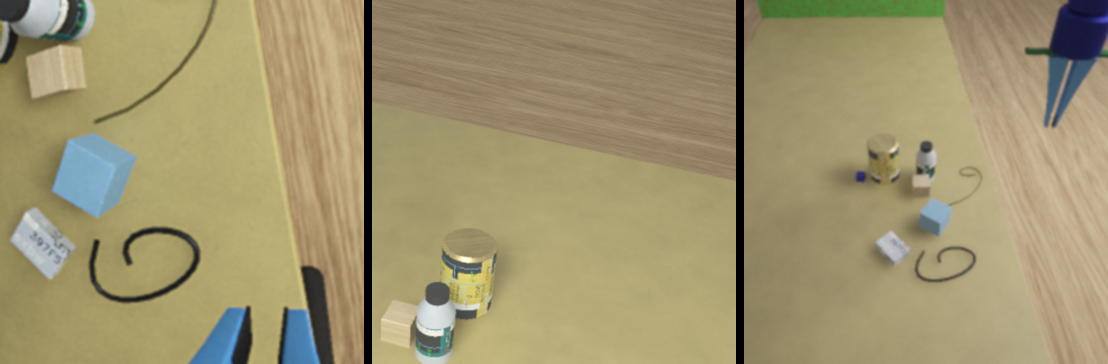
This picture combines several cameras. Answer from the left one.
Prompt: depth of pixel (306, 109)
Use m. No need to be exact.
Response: 0.97 metres

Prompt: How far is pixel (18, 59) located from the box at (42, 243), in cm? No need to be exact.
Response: 19 centimetres

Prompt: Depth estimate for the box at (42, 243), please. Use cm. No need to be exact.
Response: 43 centimetres

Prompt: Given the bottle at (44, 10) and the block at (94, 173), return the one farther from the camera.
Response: The block

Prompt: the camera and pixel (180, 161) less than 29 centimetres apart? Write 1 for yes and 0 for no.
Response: 0

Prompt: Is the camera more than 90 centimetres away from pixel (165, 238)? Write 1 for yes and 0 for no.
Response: 0

